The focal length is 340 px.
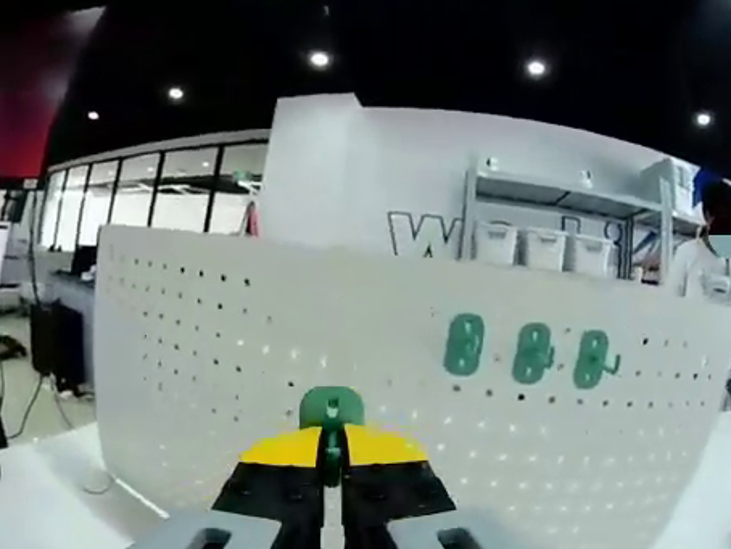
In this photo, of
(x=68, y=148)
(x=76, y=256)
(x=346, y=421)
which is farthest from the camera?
(x=68, y=148)

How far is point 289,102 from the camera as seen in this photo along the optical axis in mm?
2642

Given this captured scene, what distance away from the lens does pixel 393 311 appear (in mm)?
245

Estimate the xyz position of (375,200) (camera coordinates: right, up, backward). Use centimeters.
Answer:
(8.8, 58.9, -267.4)

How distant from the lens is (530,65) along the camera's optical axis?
1.80 meters

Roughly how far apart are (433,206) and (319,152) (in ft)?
3.28

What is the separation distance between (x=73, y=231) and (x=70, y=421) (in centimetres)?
434.5

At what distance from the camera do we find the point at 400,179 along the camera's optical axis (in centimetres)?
263.8

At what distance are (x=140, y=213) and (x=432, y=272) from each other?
484.4 centimetres

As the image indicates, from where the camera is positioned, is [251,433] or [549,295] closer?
[549,295]

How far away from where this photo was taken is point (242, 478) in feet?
0.22

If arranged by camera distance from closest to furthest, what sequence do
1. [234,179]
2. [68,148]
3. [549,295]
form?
[549,295] → [234,179] → [68,148]

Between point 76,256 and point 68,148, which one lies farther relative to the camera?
point 68,148

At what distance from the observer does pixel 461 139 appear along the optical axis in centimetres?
254.0

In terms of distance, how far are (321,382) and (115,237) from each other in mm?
295

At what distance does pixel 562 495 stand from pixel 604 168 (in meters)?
3.01

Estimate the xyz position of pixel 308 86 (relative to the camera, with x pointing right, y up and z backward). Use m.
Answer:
(-0.489, 1.720, -2.734)

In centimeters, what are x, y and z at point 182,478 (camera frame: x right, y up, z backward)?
(-19.9, -23.4, -29.2)

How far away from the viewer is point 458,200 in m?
2.55

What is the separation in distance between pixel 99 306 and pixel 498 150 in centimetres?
277.5

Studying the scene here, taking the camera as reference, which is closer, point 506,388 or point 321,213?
point 506,388

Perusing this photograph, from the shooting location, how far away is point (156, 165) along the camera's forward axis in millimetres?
3846

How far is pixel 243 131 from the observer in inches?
146.64
